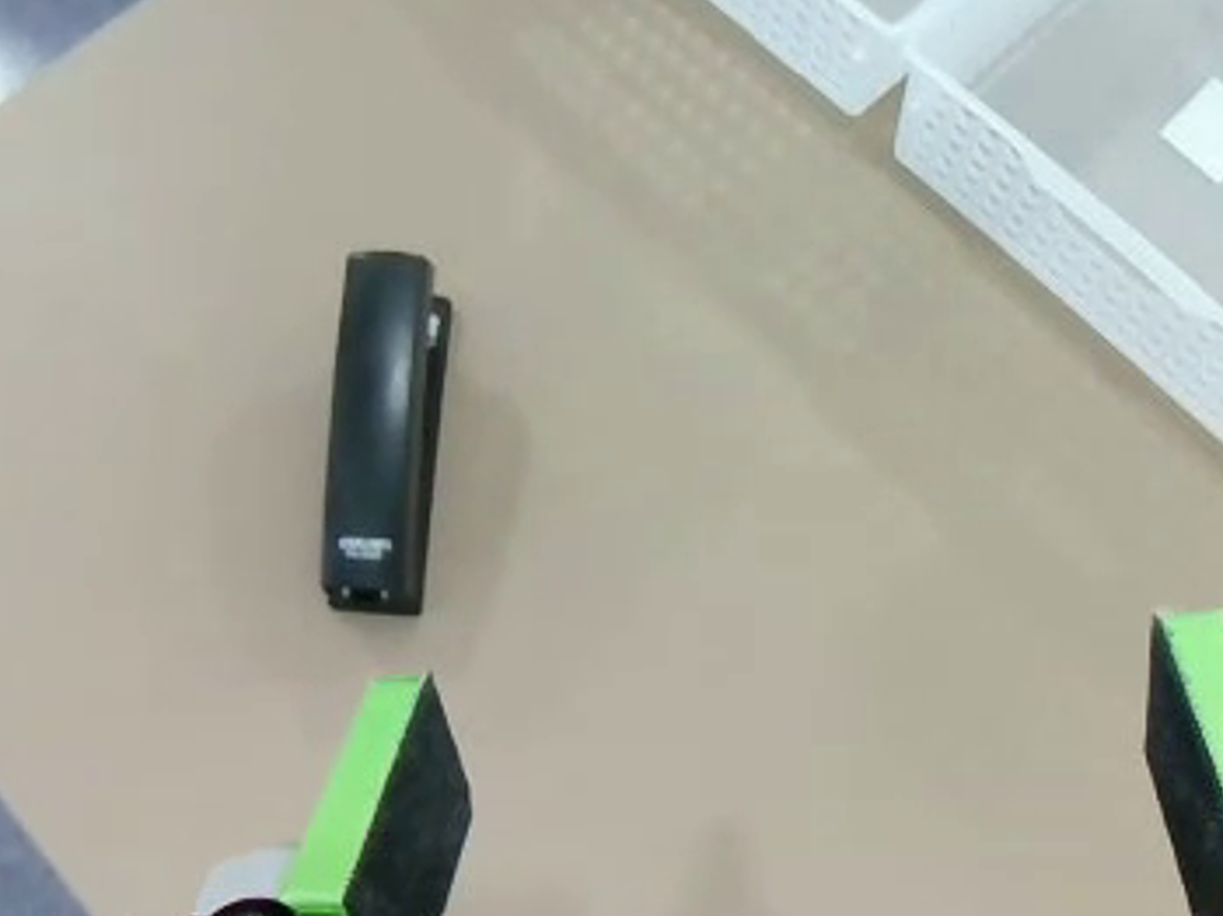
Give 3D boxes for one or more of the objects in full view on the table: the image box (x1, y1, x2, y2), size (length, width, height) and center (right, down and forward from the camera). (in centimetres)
- black stapler: [321, 252, 454, 615]; [11.2, 3.4, 5.9]; [-7.5, -0.4, 42.4] cm

